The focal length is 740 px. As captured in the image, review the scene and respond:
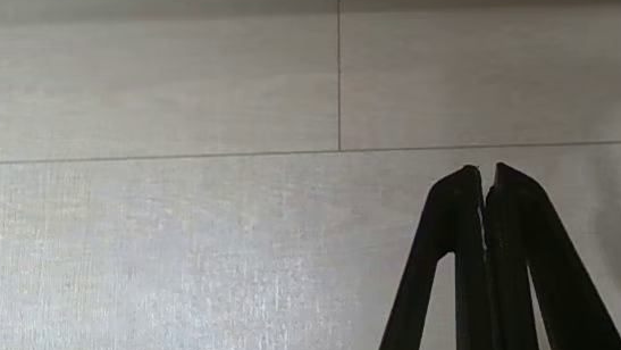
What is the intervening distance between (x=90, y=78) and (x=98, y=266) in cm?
16.9

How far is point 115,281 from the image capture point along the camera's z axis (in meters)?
0.663

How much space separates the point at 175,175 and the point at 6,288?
17.6cm

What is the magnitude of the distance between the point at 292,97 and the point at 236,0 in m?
0.104

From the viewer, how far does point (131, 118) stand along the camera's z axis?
27.16 inches

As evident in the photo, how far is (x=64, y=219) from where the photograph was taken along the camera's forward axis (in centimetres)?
68.4

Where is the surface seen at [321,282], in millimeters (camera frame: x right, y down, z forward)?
(12, 91, 628)

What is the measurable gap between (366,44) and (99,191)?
26.7 cm

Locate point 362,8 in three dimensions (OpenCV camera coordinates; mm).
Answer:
(49, -147, 668)

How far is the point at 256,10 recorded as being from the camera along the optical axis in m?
0.686

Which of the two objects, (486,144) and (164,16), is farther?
(164,16)

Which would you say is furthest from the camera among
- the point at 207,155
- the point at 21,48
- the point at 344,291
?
the point at 21,48

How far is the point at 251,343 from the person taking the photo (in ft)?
2.063

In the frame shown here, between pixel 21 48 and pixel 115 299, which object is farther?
pixel 21 48

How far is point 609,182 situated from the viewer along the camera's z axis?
0.598 meters

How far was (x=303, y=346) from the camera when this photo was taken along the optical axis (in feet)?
2.033

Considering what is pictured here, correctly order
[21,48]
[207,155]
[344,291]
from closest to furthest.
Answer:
[344,291] < [207,155] < [21,48]

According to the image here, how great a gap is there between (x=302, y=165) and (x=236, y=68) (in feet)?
0.350

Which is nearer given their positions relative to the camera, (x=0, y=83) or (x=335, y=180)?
(x=335, y=180)

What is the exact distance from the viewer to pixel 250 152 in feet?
2.175

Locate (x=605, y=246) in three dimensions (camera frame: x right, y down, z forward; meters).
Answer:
(0.247, 0.058, 0.589)

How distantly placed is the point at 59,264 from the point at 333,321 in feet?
0.803

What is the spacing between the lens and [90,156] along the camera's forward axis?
690 mm
